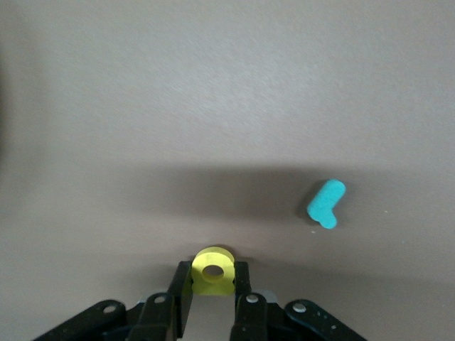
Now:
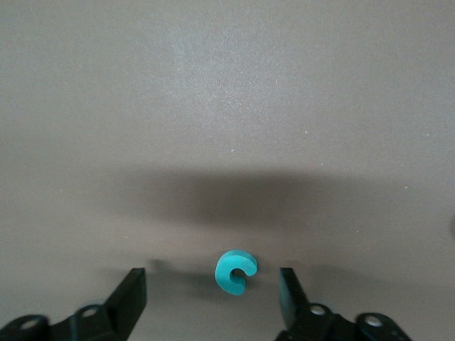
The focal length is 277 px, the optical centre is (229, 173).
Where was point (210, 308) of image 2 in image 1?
out of view
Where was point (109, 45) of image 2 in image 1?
[191, 139]
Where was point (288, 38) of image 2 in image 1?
[365, 124]
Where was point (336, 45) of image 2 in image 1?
[414, 128]
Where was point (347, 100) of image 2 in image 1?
[427, 179]
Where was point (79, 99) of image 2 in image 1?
[164, 190]
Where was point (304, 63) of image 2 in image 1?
[383, 146]
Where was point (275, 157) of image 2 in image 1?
[356, 236]
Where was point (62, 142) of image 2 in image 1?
[149, 230]
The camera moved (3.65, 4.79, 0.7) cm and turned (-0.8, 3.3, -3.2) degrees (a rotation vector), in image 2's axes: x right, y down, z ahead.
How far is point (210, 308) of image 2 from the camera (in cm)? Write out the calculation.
Match in image 1: out of view, so can't triangulate
Depth ≈ 17.2 cm
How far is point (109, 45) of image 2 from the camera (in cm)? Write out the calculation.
Match in image 1: (191, 139)
Lens distortion: small
Without the rotation = (191, 139) rotated by (0.8, -3.3, 3.2) degrees = (177, 132)
Parallax in y = 132 − 45 = 87 px
Pixels from centre = 132 − 173 = -41 px
Depth = (focal length × move down − pixels from centre × move ahead) / parallax = (277 × 4.79 − (-41) × 0.7) / 87 = (1326.83 − (-28.7)) / 87 = 1355.53 / 87 = 15.6 cm
